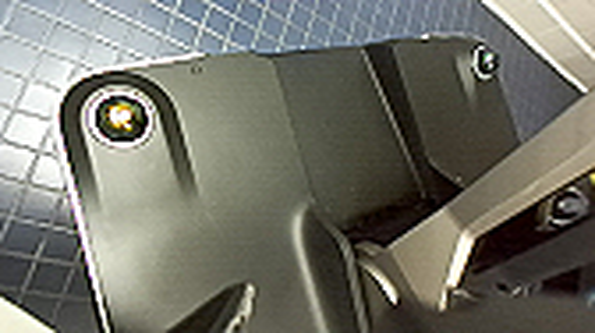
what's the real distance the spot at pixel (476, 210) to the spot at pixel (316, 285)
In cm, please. 18.8 cm
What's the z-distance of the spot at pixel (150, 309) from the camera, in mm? 293 mm
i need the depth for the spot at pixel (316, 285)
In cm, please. 35.2 cm
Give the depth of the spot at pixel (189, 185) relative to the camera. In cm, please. 32.5 cm
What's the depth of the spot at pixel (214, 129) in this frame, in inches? 13.6 in
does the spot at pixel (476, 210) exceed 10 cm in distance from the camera Yes
